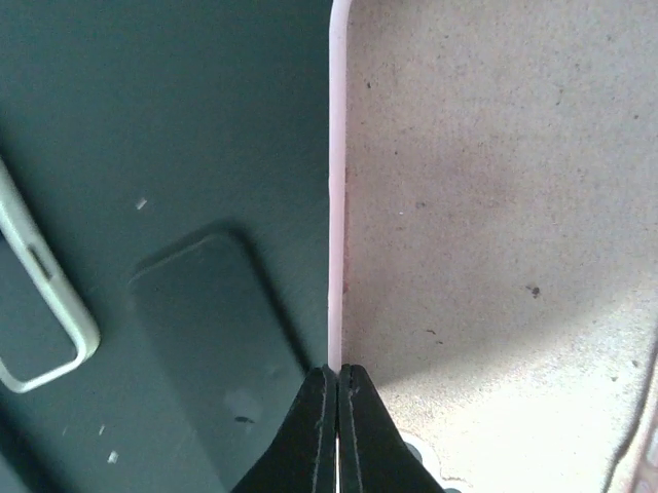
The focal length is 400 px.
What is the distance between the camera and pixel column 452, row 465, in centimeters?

15.4 cm

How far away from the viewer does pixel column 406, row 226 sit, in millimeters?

139 mm

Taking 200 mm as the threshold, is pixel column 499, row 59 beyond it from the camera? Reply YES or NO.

NO

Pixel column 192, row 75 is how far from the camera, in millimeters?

157 mm

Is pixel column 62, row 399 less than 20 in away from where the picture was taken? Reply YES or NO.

YES

